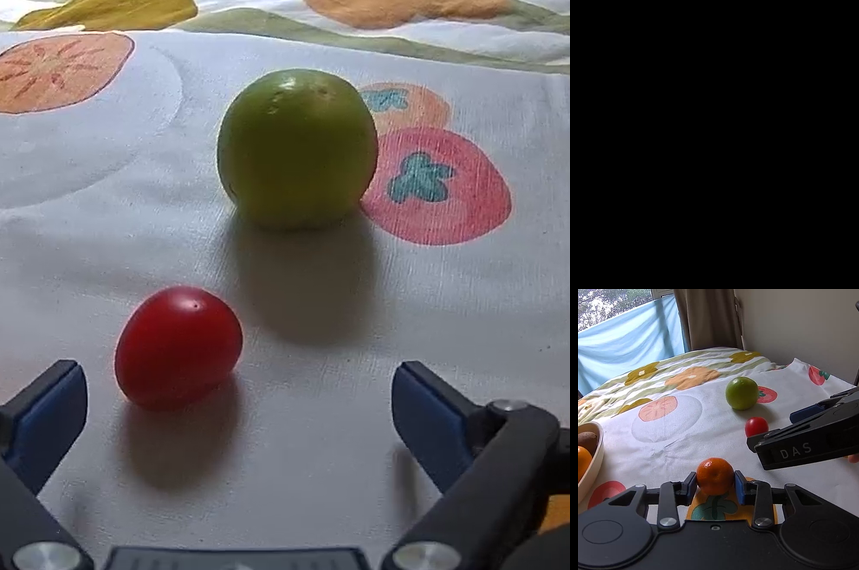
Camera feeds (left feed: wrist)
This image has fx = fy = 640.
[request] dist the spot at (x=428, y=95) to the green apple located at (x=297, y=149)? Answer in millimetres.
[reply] 101
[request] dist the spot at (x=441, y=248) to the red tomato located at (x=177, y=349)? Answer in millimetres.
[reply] 95
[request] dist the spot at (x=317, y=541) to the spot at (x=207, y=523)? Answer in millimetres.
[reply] 27
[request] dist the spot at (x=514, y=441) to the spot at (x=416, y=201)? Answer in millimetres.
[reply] 144
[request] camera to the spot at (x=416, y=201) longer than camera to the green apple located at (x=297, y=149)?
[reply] yes
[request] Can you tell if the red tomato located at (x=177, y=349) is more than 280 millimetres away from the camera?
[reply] no
